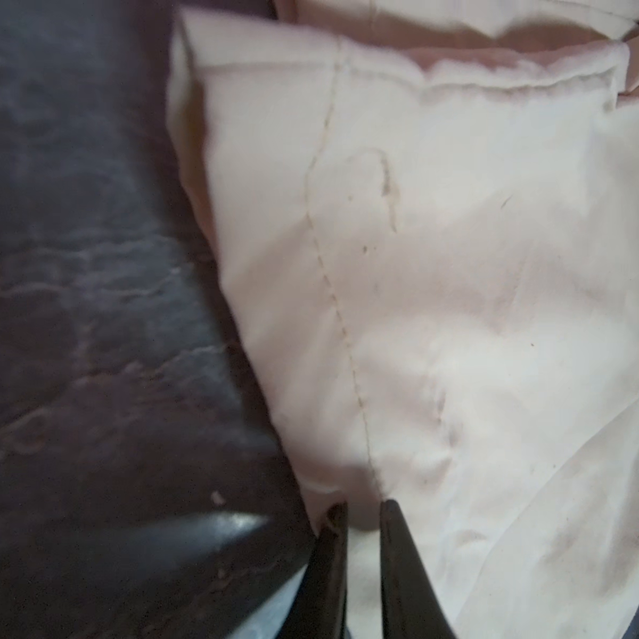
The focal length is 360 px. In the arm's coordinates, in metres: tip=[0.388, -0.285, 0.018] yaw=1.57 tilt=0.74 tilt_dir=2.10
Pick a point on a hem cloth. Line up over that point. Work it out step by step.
Hem cloth: at (466, 276)
Where the gripper would land: (356, 520)
Error right in the image ≈ 0.032 m
Error up in the image ≈ 0.060 m
Image right, in the arm's axes = (cos(yaw), sin(yaw)) = (cos(1.57), sin(1.57)) = (0.001, 1.000)
Image up, in the arm's axes = (-sin(yaw), cos(yaw)) = (-1.000, 0.001)
Move = error right × image right + error up × image up = 0.032 × (0.001, 1.000) + 0.060 × (-1.000, 0.001) = (-0.060, 0.032) m
Goal = tip + move = (0.388, -0.285) + (-0.060, 0.032) = (0.328, -0.253) m
Length of the move = √((-0.060)² + 0.032²) = 0.068 m
Lined up before moving (within 0.02 m)? 0.068 ≥ 0.02, so no
